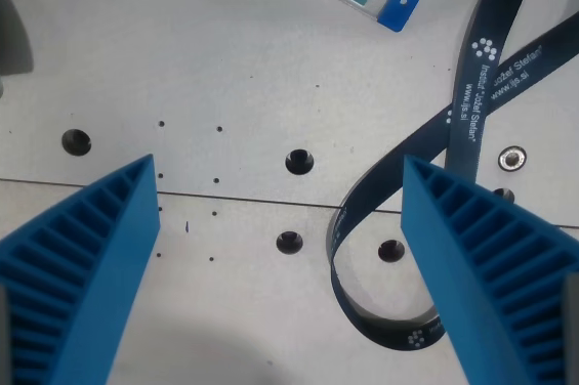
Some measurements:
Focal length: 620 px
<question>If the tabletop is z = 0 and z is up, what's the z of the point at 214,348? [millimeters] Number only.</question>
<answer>0</answer>
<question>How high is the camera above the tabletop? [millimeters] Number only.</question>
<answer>358</answer>
